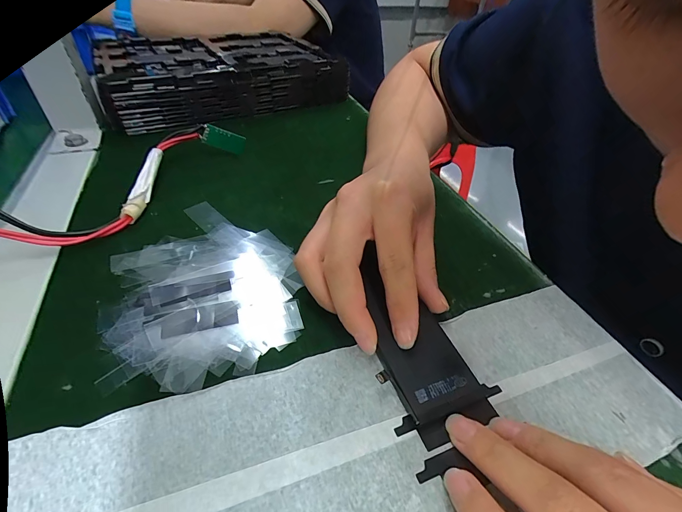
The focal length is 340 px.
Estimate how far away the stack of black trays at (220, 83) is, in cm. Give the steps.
Opposite edges: (94, 82), (349, 82)
True size ≈ 33.5 cm
Size in the image = 349 - 94 = 255 px
Depth = focal length × true size / size in the image = 340 × 33.5 / 255 = 44.7 cm
